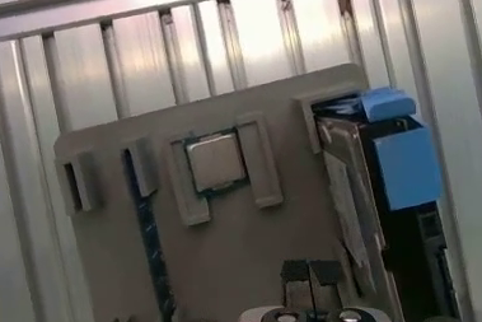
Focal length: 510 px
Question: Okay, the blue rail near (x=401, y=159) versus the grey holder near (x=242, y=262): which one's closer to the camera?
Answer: the blue rail

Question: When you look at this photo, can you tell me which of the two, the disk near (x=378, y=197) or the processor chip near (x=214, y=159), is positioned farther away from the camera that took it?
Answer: the processor chip

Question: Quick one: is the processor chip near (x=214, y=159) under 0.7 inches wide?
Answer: nope

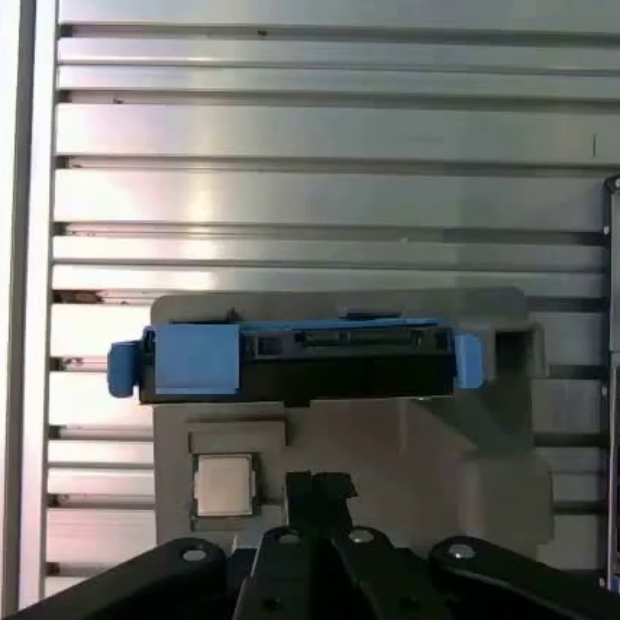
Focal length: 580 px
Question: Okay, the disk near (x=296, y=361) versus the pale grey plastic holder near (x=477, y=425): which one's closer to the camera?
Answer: the disk

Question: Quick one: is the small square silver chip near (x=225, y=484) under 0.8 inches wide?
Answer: nope

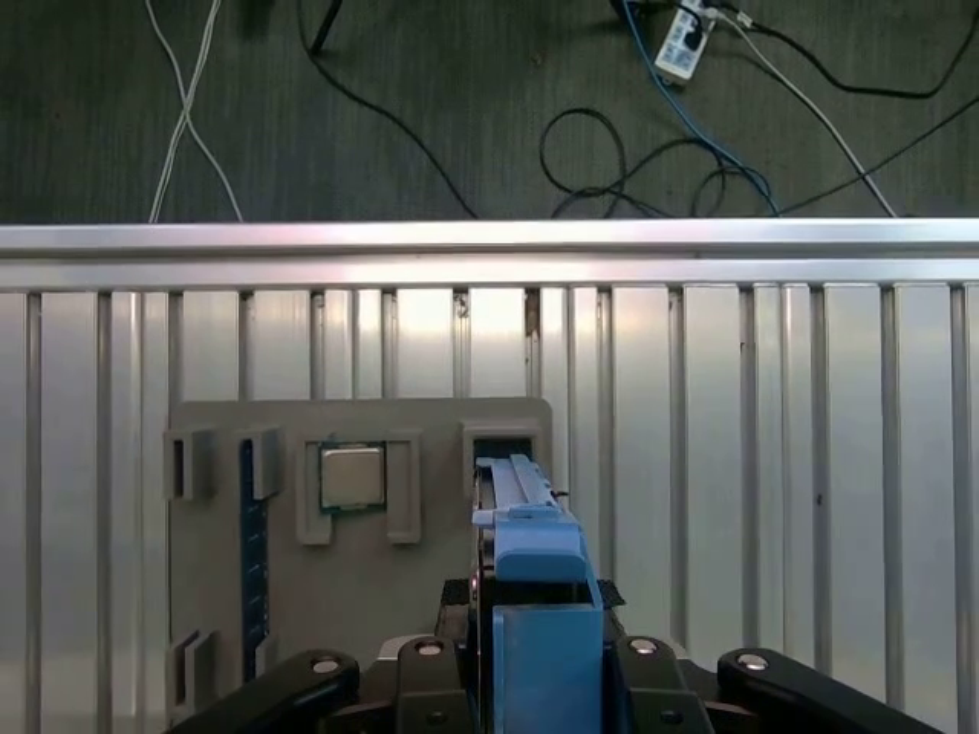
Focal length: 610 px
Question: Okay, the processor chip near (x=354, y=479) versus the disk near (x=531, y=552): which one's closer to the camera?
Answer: the disk

